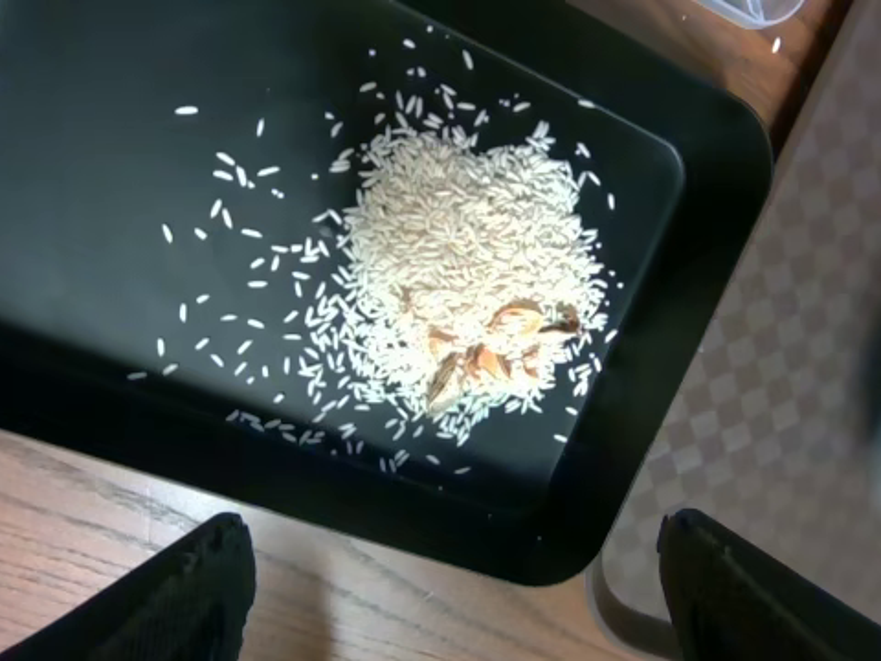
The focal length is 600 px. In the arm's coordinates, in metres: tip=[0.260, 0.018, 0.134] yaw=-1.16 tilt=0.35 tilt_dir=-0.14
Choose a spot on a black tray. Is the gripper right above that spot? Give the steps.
Black tray: pixel (10, 331)
Spot straight below the gripper: (381, 360)
Offset right in the image ~ -0.130 m
Offset up in the image ~ 0.014 m
Image right, in the arm's axes = (cos(yaw), sin(yaw)) = (cos(-1.16), sin(-1.16)) = (0.399, -0.917)
Image up, in the arm's axes = (-sin(yaw), cos(yaw)) = (0.917, 0.399)
Move = offset right * image right + offset up * image up = -0.130 * (0.399, -0.917) + 0.014 * (0.917, 0.399) = (-0.039, 0.125) m
Goal = tip + move = (0.260, 0.018) + (-0.039, 0.125) = (0.221, 0.143) m
Distance to move = sqrt((-0.039)**2 + 0.125**2) = 0.131 m
Lined up (within 0.02 m)? 0.131 >= 0.02, so no
